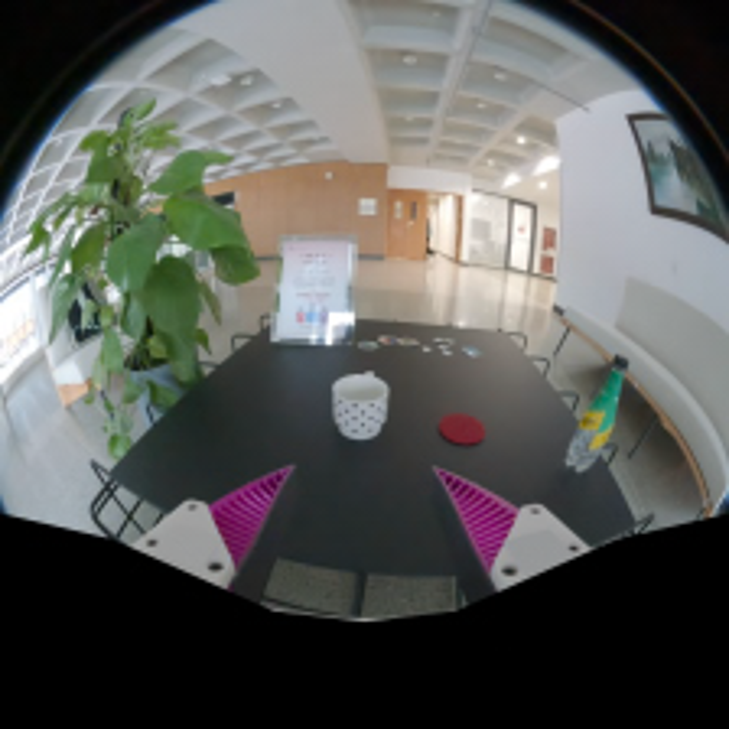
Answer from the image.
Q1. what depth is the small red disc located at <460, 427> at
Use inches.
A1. 19.3

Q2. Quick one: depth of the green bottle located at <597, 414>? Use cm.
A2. 32.3

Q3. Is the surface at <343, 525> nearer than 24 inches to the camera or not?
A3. Yes.

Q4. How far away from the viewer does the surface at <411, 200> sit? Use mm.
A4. 6488

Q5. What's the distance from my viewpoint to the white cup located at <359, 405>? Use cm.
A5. 42.7

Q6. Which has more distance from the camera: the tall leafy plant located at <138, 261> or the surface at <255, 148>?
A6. surface at <255, 148>

